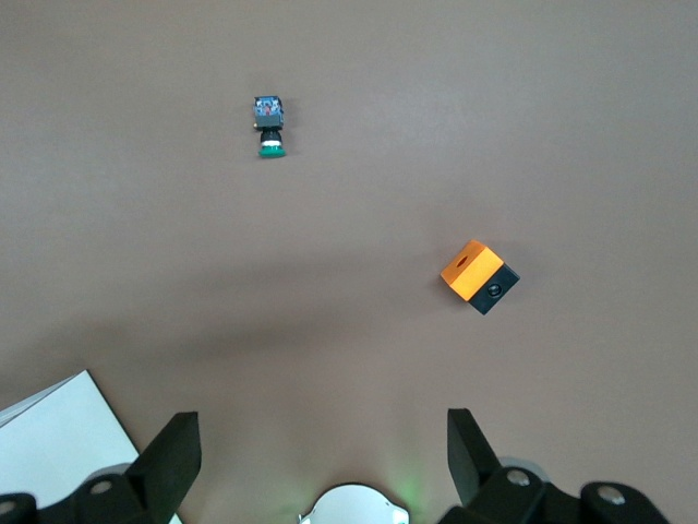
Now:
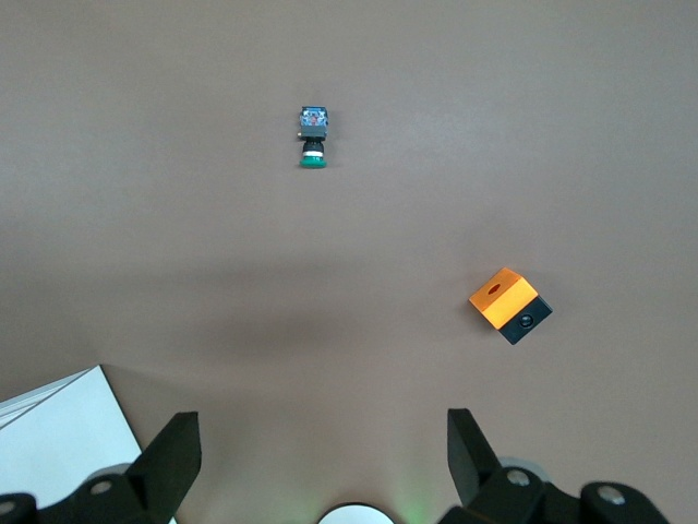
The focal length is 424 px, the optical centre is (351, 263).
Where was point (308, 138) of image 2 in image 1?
[264, 128]
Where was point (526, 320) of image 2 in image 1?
[494, 289]
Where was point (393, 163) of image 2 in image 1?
[351, 145]
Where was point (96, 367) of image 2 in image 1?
[83, 372]
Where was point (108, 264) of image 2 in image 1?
[84, 271]
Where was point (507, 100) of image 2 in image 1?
[459, 72]
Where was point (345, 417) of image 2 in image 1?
[330, 400]
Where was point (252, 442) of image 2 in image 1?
[242, 432]
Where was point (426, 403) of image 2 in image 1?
[409, 380]
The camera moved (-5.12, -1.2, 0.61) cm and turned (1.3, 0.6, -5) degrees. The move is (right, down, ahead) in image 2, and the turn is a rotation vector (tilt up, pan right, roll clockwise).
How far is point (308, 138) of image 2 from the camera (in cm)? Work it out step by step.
Same point in image 1: (264, 128)
Lens distortion: small
Corrected for the turn = (264, 128) rotated by (-1.3, -0.6, 5) degrees = (272, 131)
Parallax in x = 272 - 308 = -36 px
Pixels from centre = 272 - 351 = -79 px
Depth = (focal length * move right - pixels from centre * move ahead) / parallax = (424 * (-5.12) - (-79) * 0.61) / (-36) = (-2170.88 - (-48.19)) / (-36) = -2122.69 / (-36) = 59.0 cm
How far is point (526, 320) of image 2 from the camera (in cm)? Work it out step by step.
Same point in image 1: (494, 289)
Lens distortion: small
Corrected for the turn = (494, 289) rotated by (-1.3, -0.6, 5) degrees = (486, 311)
Parallax in x = 486 - 526 = -40 px
Pixels from centre = 486 - 351 = 135 px
Depth = (focal length * move right - pixels from centre * move ahead) / parallax = (424 * (-5.12) - 135 * 0.61) / (-40) = (-2170.88 - 82.35) / (-40) = -2253.23 / (-40) = 56.3 cm
